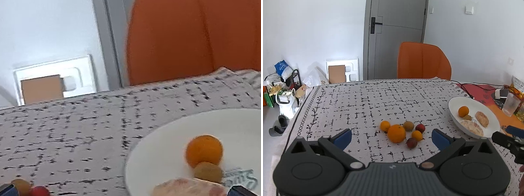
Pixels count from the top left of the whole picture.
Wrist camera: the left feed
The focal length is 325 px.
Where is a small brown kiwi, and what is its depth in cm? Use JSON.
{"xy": [207, 172], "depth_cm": 29.1}
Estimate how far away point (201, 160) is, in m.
0.312
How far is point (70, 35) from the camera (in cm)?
178.3
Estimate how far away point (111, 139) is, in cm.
42.9
